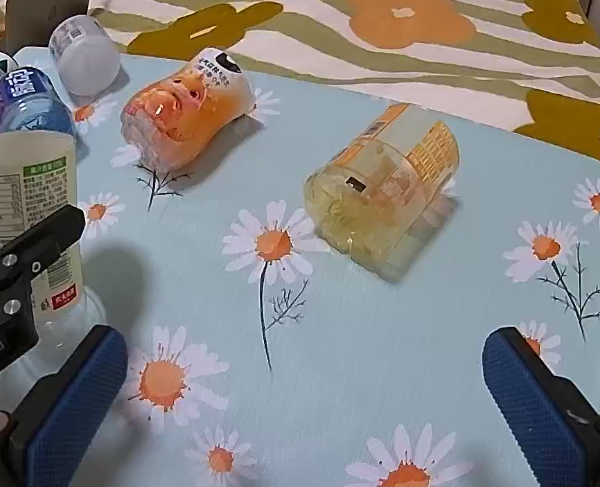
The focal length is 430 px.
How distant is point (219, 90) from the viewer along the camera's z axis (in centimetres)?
26.9

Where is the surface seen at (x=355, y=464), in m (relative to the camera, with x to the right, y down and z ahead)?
(0.026, 0.107, 0.185)

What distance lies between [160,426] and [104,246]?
0.124 meters

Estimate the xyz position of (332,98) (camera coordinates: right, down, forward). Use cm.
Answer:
(2.7, -11.6, 32.8)

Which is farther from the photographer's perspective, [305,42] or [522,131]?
[305,42]

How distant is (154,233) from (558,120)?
44.6 cm

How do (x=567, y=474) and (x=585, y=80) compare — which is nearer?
(x=567, y=474)

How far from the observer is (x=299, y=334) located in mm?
224

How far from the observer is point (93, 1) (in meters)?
0.873

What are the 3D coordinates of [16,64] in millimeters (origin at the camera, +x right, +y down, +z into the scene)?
(-293, -177, 337)

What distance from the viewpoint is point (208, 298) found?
0.237 metres

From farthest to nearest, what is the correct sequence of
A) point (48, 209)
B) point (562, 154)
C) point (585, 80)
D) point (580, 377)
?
point (585, 80)
point (562, 154)
point (580, 377)
point (48, 209)

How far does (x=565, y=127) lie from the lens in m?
0.404

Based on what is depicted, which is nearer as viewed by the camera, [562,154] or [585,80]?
[562,154]

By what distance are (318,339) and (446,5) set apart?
82.6 centimetres

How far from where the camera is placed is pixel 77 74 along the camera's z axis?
321mm

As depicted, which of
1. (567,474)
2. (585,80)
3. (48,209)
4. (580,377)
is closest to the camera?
(567,474)

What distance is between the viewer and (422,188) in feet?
0.723

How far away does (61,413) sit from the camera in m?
0.076

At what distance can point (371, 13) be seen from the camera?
73.5cm

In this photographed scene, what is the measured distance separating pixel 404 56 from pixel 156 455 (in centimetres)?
69.0

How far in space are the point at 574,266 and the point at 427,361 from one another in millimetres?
122

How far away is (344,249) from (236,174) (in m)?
0.094
